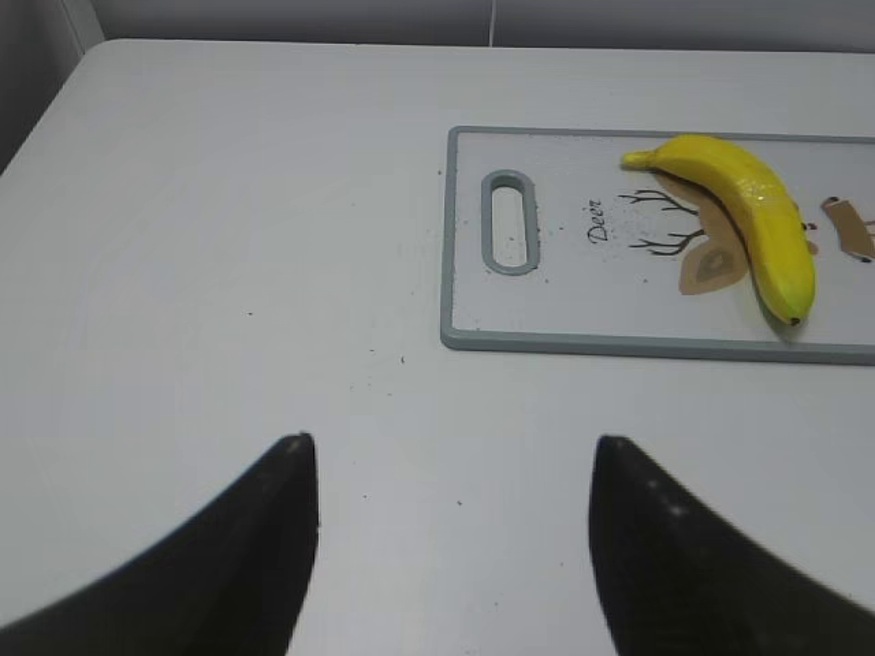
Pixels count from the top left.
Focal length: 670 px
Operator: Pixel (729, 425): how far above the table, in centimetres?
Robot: 0.0 cm
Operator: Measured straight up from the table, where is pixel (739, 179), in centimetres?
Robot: 3.8 cm
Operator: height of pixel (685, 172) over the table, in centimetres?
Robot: 1.7 cm
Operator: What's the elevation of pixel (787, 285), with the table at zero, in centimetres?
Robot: 3.5 cm
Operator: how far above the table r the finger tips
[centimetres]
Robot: 23.0 cm
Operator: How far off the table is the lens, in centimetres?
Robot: 34.3 cm
